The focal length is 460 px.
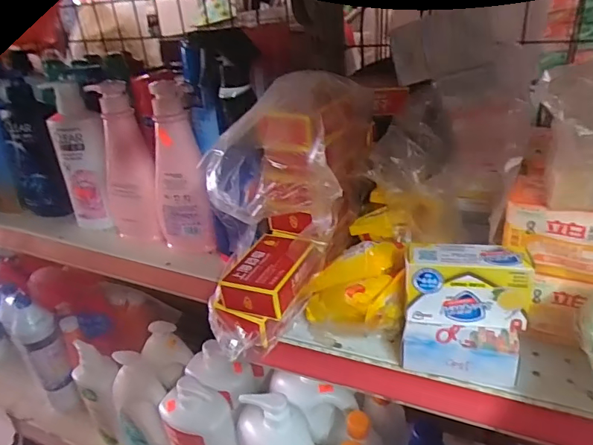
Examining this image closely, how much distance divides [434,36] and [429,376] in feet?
1.13

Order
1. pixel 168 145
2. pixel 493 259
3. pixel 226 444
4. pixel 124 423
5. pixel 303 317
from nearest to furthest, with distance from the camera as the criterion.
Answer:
pixel 493 259 → pixel 303 317 → pixel 168 145 → pixel 226 444 → pixel 124 423

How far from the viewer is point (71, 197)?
65.9 centimetres

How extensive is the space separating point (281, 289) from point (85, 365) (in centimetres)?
56.7

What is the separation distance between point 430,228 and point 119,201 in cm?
40.3

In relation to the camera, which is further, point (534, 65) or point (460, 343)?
point (534, 65)

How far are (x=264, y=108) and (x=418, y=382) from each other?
27.7 cm

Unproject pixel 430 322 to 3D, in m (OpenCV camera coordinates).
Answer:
(0.116, 0.087, 0.401)

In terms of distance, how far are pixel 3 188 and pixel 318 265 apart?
1.716ft

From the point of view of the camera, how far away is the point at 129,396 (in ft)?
2.51

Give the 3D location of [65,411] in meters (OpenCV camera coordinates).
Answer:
(-0.466, 0.379, 0.928)

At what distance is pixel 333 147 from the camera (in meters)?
0.46

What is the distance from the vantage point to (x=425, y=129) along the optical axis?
46.2cm

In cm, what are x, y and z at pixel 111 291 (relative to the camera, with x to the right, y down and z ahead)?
(-34.8, 12.9, 86.6)

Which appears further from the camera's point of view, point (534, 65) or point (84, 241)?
point (84, 241)

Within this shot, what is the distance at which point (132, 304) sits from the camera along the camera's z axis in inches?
34.99

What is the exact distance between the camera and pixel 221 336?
45.9 centimetres

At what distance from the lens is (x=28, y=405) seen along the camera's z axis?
0.97 m

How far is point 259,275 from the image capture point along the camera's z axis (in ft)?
1.44

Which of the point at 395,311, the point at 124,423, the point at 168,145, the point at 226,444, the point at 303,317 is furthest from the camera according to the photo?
the point at 124,423

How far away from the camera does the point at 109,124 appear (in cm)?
58.2

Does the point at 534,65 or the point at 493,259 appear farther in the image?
the point at 534,65

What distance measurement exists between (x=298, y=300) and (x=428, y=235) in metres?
0.15
